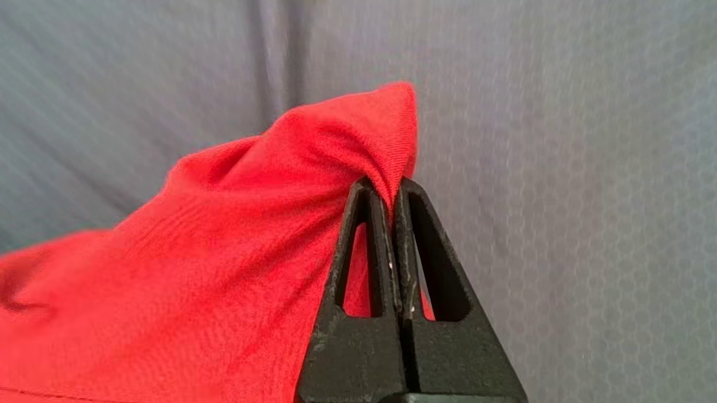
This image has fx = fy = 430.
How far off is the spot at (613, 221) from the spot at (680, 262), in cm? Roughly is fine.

Somewhere around 3 cm.

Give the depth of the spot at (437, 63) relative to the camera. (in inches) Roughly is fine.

It's 8 in away.

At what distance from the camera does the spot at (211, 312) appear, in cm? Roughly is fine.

It's about 14 cm away.

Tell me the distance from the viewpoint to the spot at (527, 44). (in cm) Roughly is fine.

Roughly 20 cm.

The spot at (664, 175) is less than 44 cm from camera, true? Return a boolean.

true

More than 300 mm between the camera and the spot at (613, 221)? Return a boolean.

false

